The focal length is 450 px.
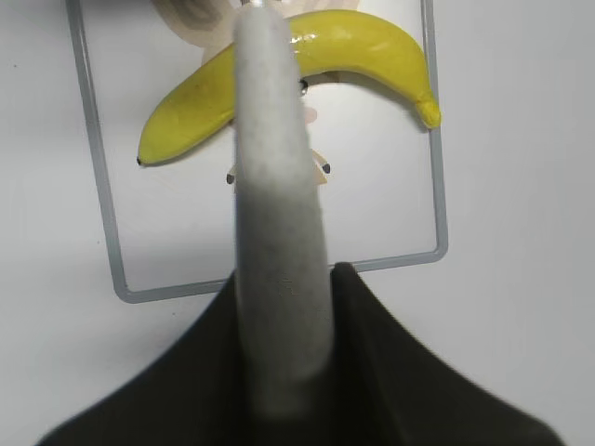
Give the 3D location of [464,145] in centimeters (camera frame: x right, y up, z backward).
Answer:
(10.9, 4.0, -30.3)

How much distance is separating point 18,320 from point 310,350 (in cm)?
27.5

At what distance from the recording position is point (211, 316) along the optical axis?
94 millimetres

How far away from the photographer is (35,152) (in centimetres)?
28.0

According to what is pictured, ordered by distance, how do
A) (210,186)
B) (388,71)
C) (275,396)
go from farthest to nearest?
(210,186) → (388,71) → (275,396)

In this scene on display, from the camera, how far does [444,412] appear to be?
60 mm

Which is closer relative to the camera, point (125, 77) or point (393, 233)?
point (125, 77)

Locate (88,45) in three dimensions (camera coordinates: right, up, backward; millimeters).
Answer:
(-124, 95, -271)

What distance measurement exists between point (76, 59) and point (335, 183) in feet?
0.566

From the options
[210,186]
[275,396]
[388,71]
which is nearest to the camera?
[275,396]

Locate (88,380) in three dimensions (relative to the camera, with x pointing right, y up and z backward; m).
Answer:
(-0.139, -0.115, -0.303)

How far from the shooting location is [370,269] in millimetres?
304

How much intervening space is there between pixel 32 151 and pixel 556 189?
33.9 centimetres

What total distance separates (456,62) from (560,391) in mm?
247

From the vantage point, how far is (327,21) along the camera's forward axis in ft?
0.805

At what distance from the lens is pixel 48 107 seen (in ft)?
0.909

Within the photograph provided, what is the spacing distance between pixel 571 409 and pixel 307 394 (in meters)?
0.337

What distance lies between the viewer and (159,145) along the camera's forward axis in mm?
259

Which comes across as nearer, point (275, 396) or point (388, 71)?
point (275, 396)

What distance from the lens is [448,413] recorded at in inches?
2.38

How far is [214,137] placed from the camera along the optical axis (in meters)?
0.283

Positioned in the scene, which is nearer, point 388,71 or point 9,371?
point 388,71

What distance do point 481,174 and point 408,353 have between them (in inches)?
10.09
